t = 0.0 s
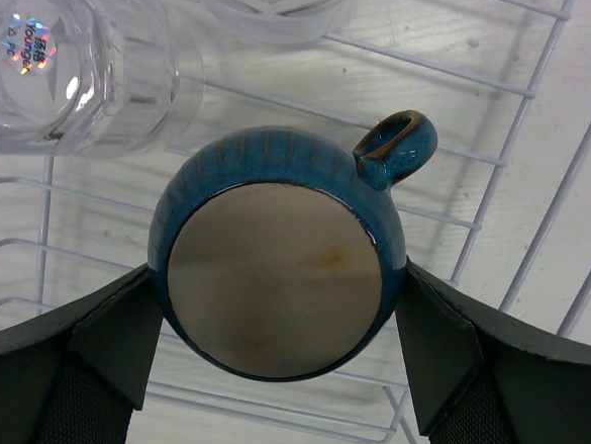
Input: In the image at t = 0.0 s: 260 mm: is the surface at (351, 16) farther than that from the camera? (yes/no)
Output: No.
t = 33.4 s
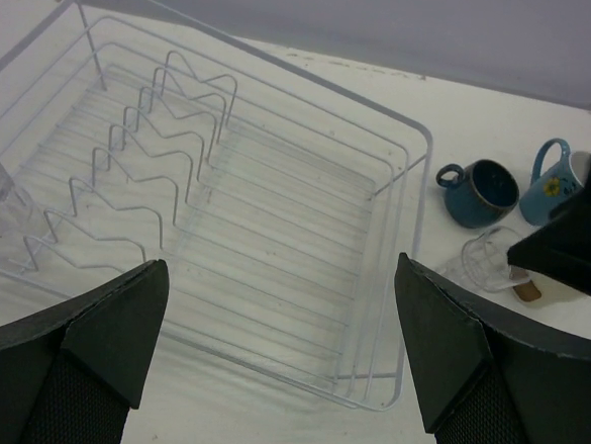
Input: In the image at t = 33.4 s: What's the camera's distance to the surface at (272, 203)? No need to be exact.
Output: The picture puts the surface at (272, 203) at a depth of 470 mm.
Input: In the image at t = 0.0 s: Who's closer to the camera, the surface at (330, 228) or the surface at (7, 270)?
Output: Between the surface at (330, 228) and the surface at (7, 270), the one more in the foreground is the surface at (330, 228).
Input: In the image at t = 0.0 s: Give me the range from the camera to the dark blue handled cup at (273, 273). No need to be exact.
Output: The camera sees the dark blue handled cup at (273, 273) at a depth of 106 mm.
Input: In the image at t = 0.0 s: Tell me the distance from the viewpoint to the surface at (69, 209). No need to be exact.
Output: From where the picture was taken, the surface at (69, 209) is about 195 mm away.
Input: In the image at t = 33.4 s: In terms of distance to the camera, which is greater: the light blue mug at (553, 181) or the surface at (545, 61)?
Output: Between the surface at (545, 61) and the light blue mug at (553, 181), the one that lies farther from the camera is the surface at (545, 61).
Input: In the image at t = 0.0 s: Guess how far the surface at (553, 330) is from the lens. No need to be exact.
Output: The camera is separated from the surface at (553, 330) by 210 mm.
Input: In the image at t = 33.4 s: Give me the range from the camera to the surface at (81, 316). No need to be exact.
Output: The picture puts the surface at (81, 316) at a depth of 93 mm.
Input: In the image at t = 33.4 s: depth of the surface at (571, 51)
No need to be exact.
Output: In camera coordinates, the surface at (571, 51) has a depth of 696 mm.
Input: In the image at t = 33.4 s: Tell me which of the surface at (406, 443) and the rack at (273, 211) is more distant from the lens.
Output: Of the two, the surface at (406, 443) and the rack at (273, 211), the farther is the rack at (273, 211).
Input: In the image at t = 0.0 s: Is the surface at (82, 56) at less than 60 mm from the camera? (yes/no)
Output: No.
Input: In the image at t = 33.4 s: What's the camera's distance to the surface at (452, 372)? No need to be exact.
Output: The camera is separated from the surface at (452, 372) by 93 mm.
